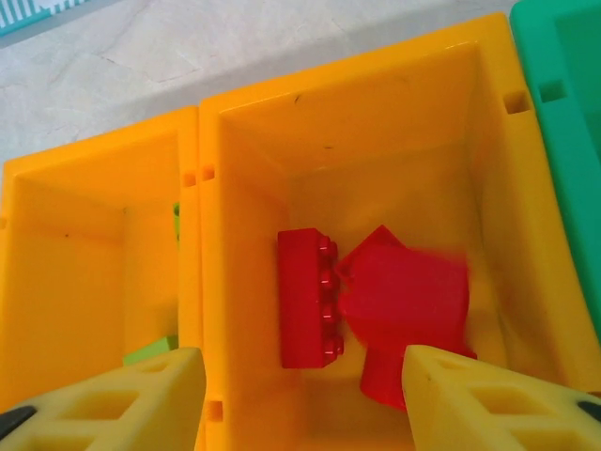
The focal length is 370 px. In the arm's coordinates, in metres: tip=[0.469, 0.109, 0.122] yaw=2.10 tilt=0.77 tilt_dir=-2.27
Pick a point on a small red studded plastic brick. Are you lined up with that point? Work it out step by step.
Small red studded plastic brick: at (312, 343)
Where the gripper would land if lowered vertically: (359, 345)
Offset right in the image ≈ -0.019 m
Offset up in the image ≈ 0.002 m
Image right, in the arm's axes = (cos(yaw), sin(yaw)) = (cos(2.10), sin(2.10)) = (-0.505, 0.863)
Image up, in the arm's axes = (-sin(yaw), cos(yaw)) = (-0.863, -0.505)
Move = offset right · image right + offset up · image up = -0.019 · (-0.505, 0.863) + 0.002 · (-0.863, -0.505) = (0.008, -0.017) m
New position = tip + move = (0.469, 0.109) + (0.008, -0.017) = (0.477, 0.092) m
Distance to move = √(0.008² + (-0.017)²) = 0.019 m
Lined up (within 0.02 m)? 0.019 < 0.02, so yes
